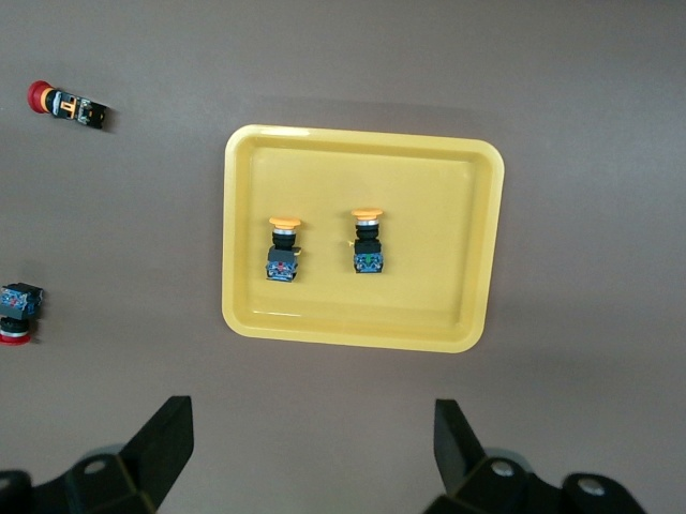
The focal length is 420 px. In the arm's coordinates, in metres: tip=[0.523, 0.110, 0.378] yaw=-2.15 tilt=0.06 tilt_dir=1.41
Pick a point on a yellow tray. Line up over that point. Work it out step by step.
Yellow tray: pixel (473, 246)
Going straight down, the gripper lands at: (349, 263)
Error right in the picture: about 0.157 m
Error up in the picture: about 0.021 m
Picture right, in the arm's axes = (cos(yaw), sin(yaw)) = (cos(-2.15), sin(-2.15)) = (-0.547, -0.837)
Picture up, in the arm's axes = (-sin(yaw), cos(yaw)) = (0.837, -0.547)
Move = error right * picture right + error up * picture up = 0.157 * (-0.547, -0.837) + 0.021 * (0.837, -0.547) = (-0.068, -0.143) m
Target = tip + move = (0.523, 0.110) + (-0.068, -0.143) = (0.455, -0.033) m
Distance to move = sqrt((-0.068)^2 + (-0.143)^2) = 0.158 m
Lined up before the move (within 0.02 m)? 0.158 >= 0.02, so no
